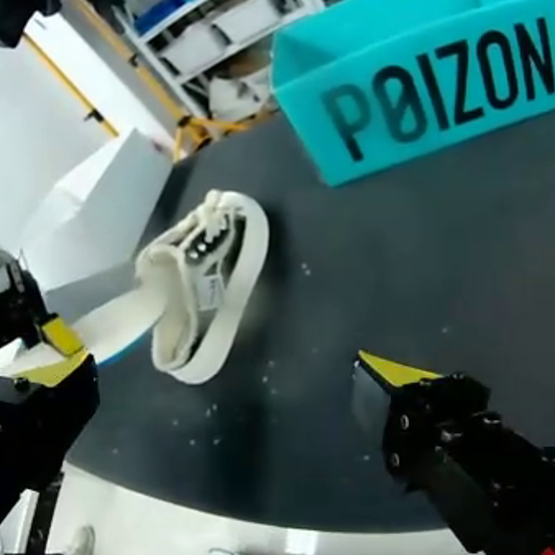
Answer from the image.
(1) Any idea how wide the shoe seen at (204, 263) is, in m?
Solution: 0.137 metres, roughly.
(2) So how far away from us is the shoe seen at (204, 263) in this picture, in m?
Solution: The depth is 0.374 metres.
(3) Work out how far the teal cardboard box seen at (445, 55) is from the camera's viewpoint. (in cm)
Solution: 27.5 centimetres.
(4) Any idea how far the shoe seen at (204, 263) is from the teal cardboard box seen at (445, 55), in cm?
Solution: My estimate is 35.1 centimetres.
